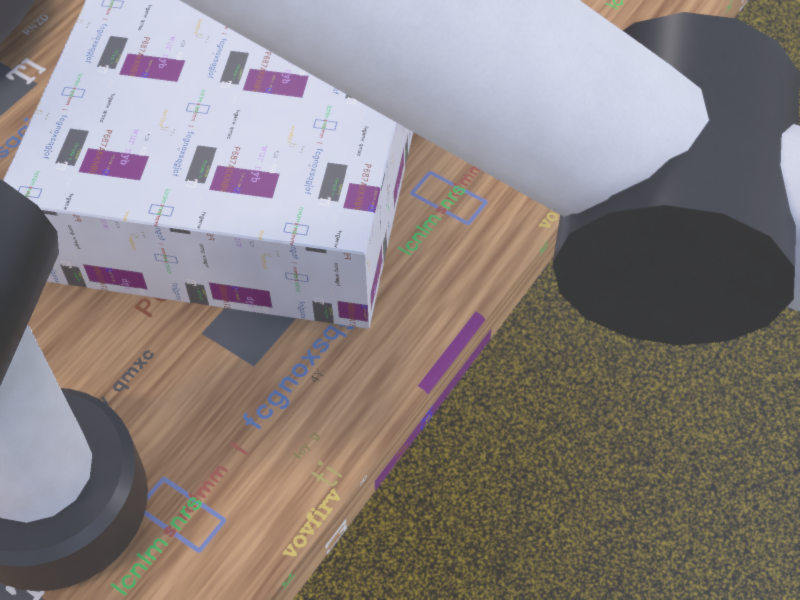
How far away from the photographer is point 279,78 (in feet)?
1.756

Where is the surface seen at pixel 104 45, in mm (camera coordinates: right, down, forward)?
(-136, -117, 548)

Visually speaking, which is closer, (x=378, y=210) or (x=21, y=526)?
(x=21, y=526)

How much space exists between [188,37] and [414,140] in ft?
0.395

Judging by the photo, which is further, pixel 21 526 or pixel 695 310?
pixel 21 526

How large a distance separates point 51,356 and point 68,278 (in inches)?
1.50

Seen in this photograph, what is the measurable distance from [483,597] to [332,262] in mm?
810

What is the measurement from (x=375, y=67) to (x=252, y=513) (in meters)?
0.284

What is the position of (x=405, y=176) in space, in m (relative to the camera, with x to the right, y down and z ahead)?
(0.003, -0.060, 0.579)

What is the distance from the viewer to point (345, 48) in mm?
233

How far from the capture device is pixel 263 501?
1.593 ft

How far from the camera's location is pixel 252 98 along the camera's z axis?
529 millimetres

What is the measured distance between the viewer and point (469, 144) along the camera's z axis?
0.259 m

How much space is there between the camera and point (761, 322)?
29.3 centimetres

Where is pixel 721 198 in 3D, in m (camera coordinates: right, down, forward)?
(0.072, -0.023, 0.264)

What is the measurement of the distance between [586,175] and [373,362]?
266mm

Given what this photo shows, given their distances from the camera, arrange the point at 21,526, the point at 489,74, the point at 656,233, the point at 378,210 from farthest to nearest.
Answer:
the point at 378,210
the point at 21,526
the point at 656,233
the point at 489,74

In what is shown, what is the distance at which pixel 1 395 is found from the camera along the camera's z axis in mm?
375

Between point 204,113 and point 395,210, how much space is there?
4.01 inches

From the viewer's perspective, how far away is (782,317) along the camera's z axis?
141.1cm

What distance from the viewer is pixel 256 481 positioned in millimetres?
490

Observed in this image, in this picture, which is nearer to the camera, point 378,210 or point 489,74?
point 489,74

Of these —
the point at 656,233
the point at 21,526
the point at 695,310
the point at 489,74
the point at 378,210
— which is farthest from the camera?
the point at 378,210
